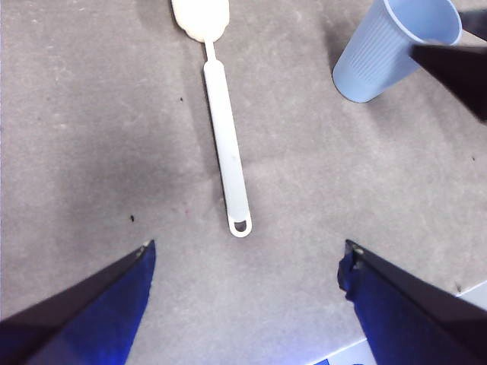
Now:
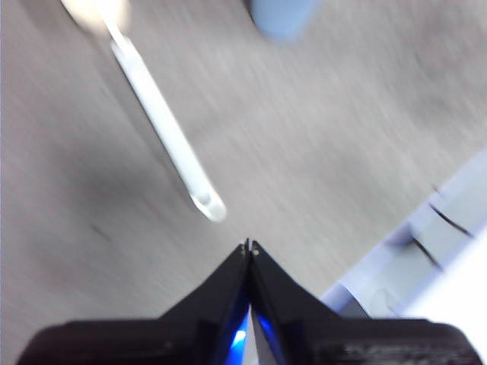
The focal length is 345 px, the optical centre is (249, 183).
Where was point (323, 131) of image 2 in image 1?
[367, 198]
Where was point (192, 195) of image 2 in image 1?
[229, 215]
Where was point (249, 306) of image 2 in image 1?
on the gripper
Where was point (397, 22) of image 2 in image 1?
[463, 121]
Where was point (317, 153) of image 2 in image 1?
[356, 217]
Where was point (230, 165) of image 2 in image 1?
[273, 201]
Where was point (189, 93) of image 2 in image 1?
[257, 125]
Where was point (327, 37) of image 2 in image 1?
[395, 114]
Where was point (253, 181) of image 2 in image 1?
[289, 223]
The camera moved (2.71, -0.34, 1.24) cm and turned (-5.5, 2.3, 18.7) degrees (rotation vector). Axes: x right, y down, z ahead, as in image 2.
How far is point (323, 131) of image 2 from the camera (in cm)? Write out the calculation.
Same point in image 1: (367, 198)
Lens distortion: small
Without the rotation = (367, 198) rotated by (5.5, -2.3, -18.7) degrees = (346, 129)
Shift in x = 346 - 323 = 23 px
Pixels from centre = 346 - 249 = 97 px
Depth = (focal length × move right - pixels from centre × move ahead) / shift = (345 × 2.71 - 97 × 1.24) / 23 = (934.95 - 120.28) / 23 = 814.67 / 23 = 35.4 cm
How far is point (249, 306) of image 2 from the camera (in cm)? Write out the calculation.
Same point in image 1: it moves with the camera, so can't triangulate
Depth ≈ 11.9 cm
